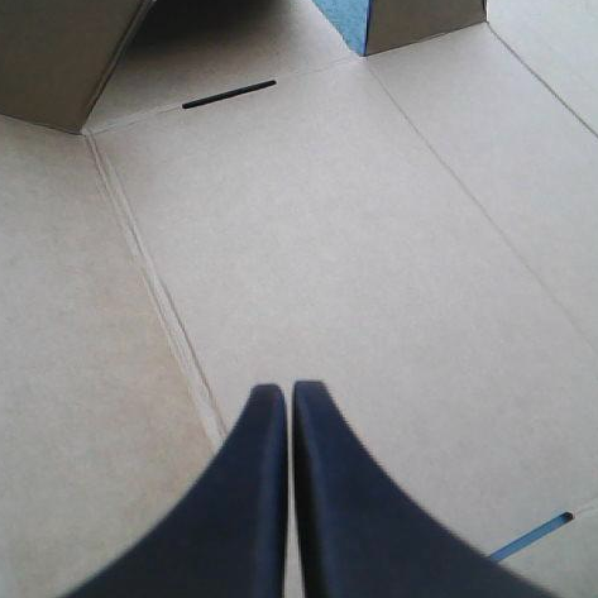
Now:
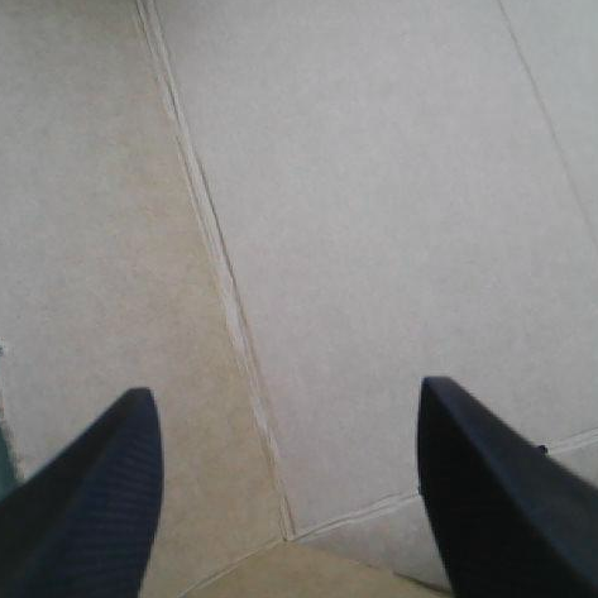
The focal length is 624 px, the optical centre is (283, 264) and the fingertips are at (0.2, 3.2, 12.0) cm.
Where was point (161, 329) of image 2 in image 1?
[134, 433]
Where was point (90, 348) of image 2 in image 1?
[58, 450]
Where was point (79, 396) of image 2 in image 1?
[45, 497]
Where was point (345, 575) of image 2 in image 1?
out of view
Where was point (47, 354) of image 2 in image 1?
[11, 455]
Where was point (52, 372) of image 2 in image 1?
[16, 473]
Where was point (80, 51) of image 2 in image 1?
[46, 203]
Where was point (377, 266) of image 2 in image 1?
[350, 354]
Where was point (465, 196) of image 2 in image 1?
[422, 280]
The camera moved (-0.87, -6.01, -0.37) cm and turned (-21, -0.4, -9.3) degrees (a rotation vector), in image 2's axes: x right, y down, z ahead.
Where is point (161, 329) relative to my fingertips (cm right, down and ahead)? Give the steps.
In image 1: (134, 433)
Lens distortion: small
Corrected for the turn = (134, 433) rotated by (21, 0.4, 9.3) degrees = (136, 176)
Shift in y = 176 − 329 = -153 px
Pixels from centre = 176 − 264 = -88 px
Depth = (focal length × move down − pixels from centre × move ahead) / shift = (624 × (-6.01) − (-88) × (-0.37)) / (-153) = (-3750.24 − 32.56) / (-153) = -3782.8 / (-153) = 24.7 cm
Right of the camera = (x − centre x) × depth / focal length = (161 − 283) × 24.7 / 624 = -4.8 cm
Down from the camera = (y − centre y) × depth / focal length = (329 − 264) × 24.7 / 624 = 2.6 cm
Offset = (right, down, depth) − fingertips = (-4.8, 2.6, 24.7) − (0.2, 3.2, 12.0) = (-5.0, -0.6, 12.7) cm
If I closed now, would that point be between the fingertips? no
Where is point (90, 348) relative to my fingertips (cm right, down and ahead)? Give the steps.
In image 1: (58, 450)
Lens distortion: small
Corrected for the turn = (58, 450) rotated by (21, 0.4, 9.3) degrees = (61, 180)
Shift in y = 180 − 348 = -168 px
Pixels from centre = 180 − 264 = -84 px
Depth = (focal length × move down − pixels from centre × move ahead) / shift = (624 × (-6.01) − (-84) × (-0.37)) / (-168) = (-3750.24 − 31.08) / (-168) = -3781.32 / (-168) = 22.5 cm
Right of the camera = (x − centre x) × depth / focal length = (90 − 283) × 22.5 / 624 = -7.0 cm
Down from the camera = (y − centre y) × depth / focal length = (348 − 264) × 22.5 / 624 = 3.0 cm
Offset = (right, down, depth) − fingertips = (-7.0, 3.0, 22.5) − (0.2, 3.2, 12.0) = (-7.2, -0.2, 10.5) cm
If I closed now, would that point be between the fingertips? no
